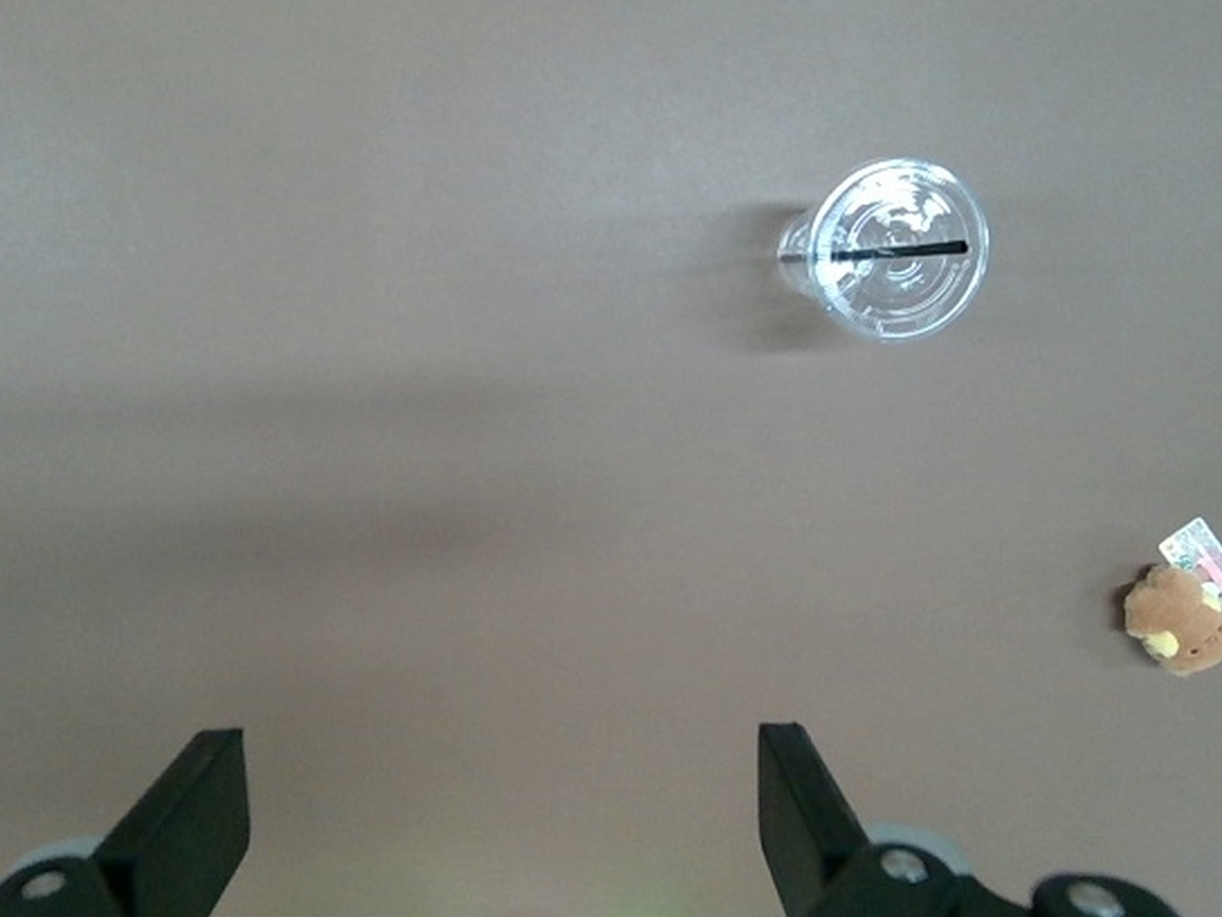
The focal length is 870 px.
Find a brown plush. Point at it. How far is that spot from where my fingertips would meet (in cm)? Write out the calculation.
Where the fingertips would meet: at (503, 740), depth: about 16.4 cm
Brown plush: at (1175, 616), depth: about 63.1 cm
Ahead = object depth - fingertip depth = 63.1 - 16.4 = 46.7 cm
Right of the fingertips: about 46.2 cm
Down from the fingertips: about 8.2 cm
Total distance = sqrt(ahead^2 + right^2 + down^2) = sqrt(46.7^2 + 46.2^2 + 8.2^2) = 66.2 cm
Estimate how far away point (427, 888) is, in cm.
70.4
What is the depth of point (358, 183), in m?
0.600
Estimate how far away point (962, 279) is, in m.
0.508
